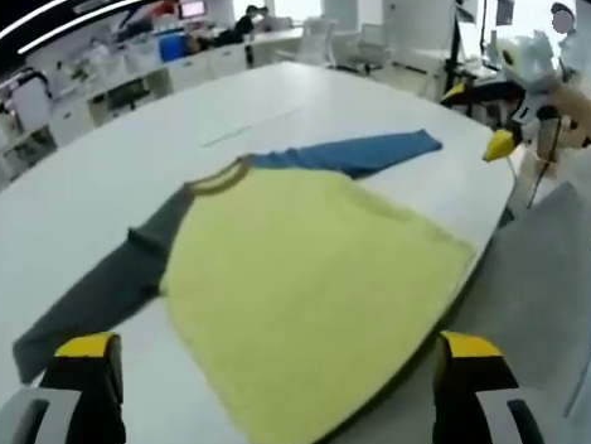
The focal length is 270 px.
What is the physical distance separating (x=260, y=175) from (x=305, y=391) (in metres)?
0.360

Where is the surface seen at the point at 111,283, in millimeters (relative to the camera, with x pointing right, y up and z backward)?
(-263, -88, -311)

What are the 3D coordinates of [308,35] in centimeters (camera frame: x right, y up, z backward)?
(16.0, 183.6, -218.3)

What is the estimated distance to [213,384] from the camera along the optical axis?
22.6 centimetres

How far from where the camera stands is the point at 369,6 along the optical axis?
3.142 m

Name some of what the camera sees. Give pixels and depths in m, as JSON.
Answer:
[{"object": "desk", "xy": [52, 218], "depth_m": 0.427}]

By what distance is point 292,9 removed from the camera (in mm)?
4366

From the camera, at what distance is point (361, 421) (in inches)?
7.82

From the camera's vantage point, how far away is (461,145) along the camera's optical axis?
55.7 cm

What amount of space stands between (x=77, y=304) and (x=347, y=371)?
374 mm

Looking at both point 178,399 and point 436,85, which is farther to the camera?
point 436,85

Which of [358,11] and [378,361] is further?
[358,11]

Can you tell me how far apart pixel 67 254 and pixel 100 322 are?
0.638 ft

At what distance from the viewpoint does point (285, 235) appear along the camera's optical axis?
0.369 meters

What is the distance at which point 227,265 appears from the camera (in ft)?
1.097

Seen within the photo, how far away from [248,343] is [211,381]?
0.193 ft

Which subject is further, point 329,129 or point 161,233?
point 329,129

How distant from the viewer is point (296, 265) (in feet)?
1.089
